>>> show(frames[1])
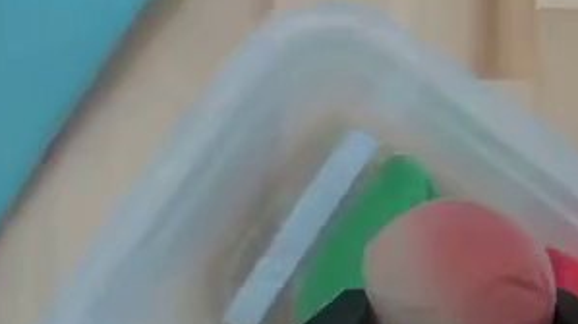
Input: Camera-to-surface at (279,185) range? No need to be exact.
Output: Approx. 233 millimetres
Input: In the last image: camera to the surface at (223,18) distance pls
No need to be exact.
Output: Approx. 236 millimetres
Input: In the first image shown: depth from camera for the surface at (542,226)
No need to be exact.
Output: Approx. 226 millimetres
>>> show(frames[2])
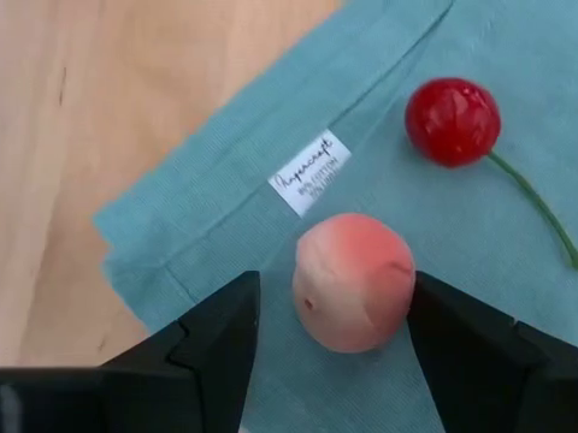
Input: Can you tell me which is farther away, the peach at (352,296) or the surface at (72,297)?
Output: The surface at (72,297)
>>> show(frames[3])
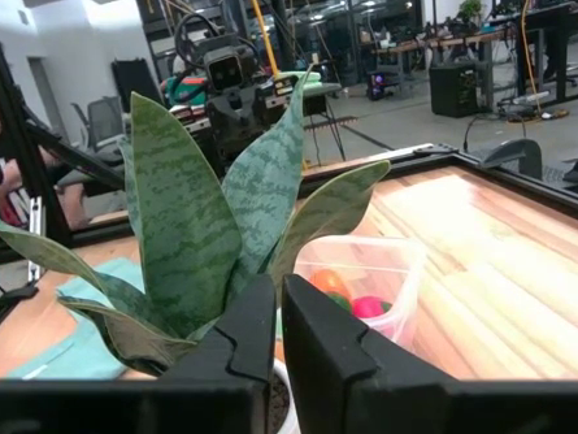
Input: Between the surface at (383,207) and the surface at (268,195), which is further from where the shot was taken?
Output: The surface at (383,207)
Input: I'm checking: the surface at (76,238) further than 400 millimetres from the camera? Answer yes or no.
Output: Yes
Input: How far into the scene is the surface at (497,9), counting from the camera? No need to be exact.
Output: Approx. 4028 millimetres
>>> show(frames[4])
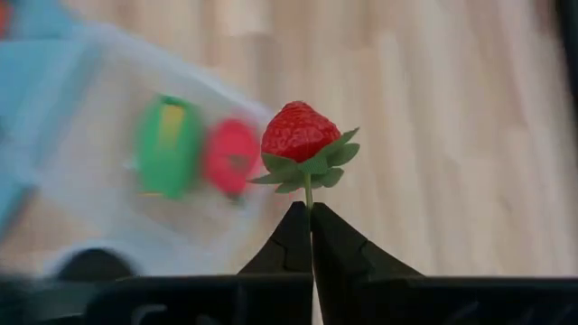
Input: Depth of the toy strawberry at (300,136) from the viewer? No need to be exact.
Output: Approx. 117 millimetres
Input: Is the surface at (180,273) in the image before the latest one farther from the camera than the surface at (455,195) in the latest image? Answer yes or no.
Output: No
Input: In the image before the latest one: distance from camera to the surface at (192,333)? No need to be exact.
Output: Approx. 186 millimetres
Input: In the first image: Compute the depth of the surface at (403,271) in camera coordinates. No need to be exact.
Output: Approx. 94 millimetres
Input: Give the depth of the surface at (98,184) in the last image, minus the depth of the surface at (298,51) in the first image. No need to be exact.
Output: 55 millimetres
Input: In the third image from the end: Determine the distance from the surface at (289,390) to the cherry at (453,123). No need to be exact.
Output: Approx. 83 millimetres
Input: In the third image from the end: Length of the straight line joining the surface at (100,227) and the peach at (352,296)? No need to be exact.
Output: Approx. 82 millimetres
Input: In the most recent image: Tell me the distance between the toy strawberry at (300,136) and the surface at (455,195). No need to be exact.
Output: Approx. 208 millimetres
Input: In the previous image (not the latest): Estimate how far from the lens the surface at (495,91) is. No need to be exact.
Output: Approx. 4373 millimetres
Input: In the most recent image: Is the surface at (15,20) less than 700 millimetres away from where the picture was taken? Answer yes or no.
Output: Yes
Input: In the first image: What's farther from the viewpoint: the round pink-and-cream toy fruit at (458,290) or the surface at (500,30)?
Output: The surface at (500,30)
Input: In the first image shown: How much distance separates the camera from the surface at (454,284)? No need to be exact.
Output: Approx. 91 millimetres
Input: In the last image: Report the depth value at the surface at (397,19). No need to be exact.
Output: Approx. 279 millimetres
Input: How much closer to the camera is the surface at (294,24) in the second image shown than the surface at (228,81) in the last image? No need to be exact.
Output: 155 millimetres
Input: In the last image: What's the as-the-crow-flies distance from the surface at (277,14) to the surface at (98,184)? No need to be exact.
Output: Approx. 244 millimetres
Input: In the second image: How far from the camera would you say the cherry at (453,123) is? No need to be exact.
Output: Approx. 101 millimetres
